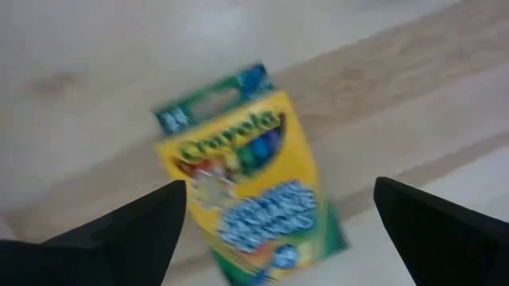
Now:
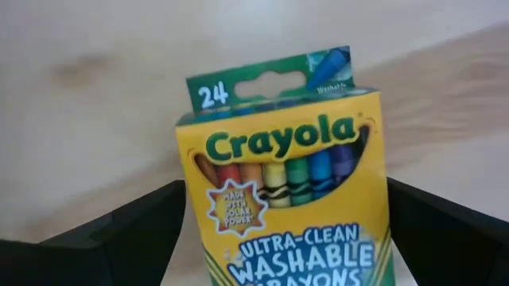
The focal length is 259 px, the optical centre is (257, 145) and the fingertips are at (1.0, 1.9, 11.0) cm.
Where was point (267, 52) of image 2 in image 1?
[204, 73]
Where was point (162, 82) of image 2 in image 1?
[127, 97]
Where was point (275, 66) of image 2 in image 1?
[215, 89]
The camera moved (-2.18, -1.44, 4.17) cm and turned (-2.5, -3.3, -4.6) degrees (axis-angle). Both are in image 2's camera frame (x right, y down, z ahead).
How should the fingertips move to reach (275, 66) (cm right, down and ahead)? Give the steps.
Same point in image 1: (215, 89)
Lens distortion: small
Without the rotation = (215, 89) rotated by (2.5, 3.3, 4.6) degrees = (235, 75)
Shift in x = 235 - 275 = -40 px
Pixels from centre = 235 - 257 = -22 px
Depth = (focal length × move right - pixels from centre × move ahead) / shift = (259 × (-2.18) - (-22) × 4.17) / (-40) = (-564.62 - (-91.74)) / (-40) = -472.88 / (-40) = 11.8 cm
Right of the camera = (x - centre x) × depth / focal length = (275 - 257) × 11.8 / 259 = 0.8 cm
Down from the camera = (y - centre y) × depth / focal length = (66 - 145) × 11.8 / 259 = -3.6 cm
Offset = (right, down, depth) - fingertips = (0.8, -3.6, 11.8) - (1.0, 1.9, 11.0) = (-0.2, -5.5, 0.8) cm
Between the fingers? no
